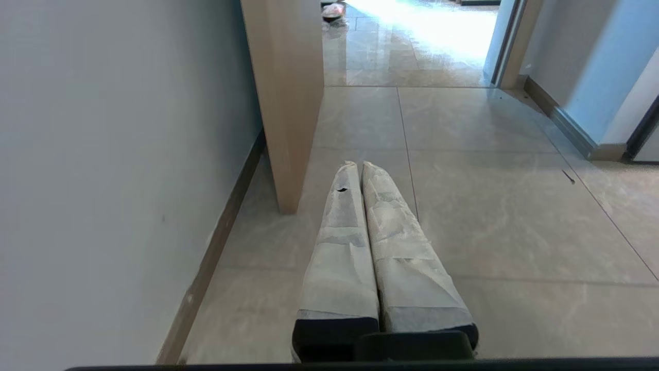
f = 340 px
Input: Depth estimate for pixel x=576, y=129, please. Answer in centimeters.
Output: 136.8 centimeters
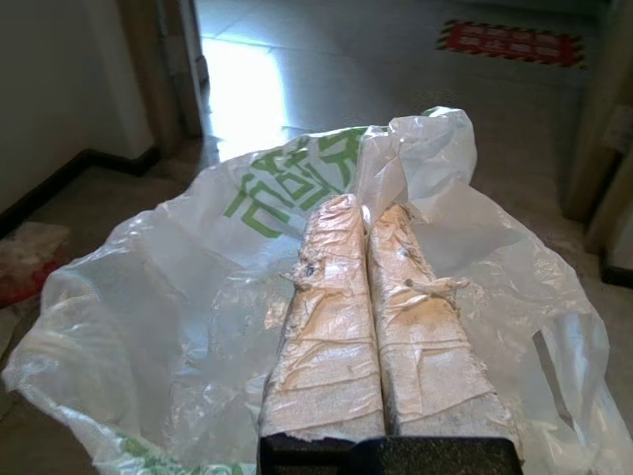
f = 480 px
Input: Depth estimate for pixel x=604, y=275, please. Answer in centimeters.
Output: 103.8 centimeters
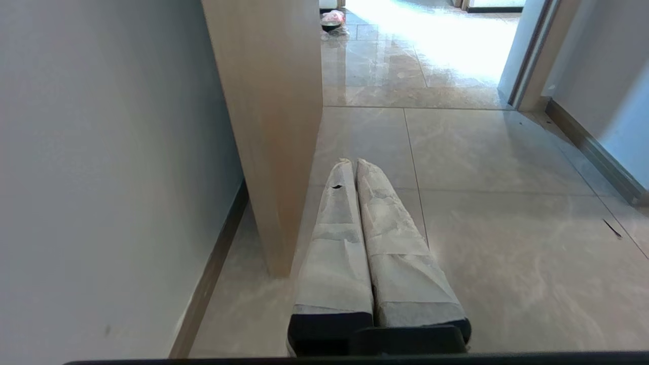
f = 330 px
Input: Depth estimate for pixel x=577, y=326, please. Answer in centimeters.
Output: 79.1 centimeters
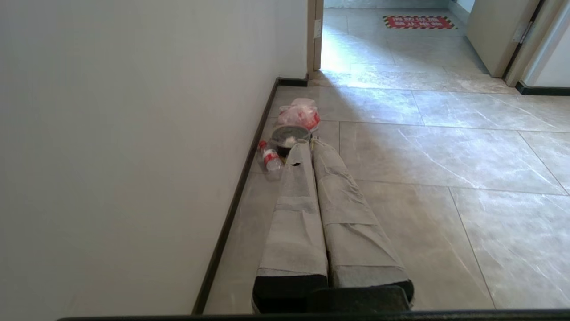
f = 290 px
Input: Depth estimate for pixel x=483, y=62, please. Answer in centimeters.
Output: 187.7 centimeters
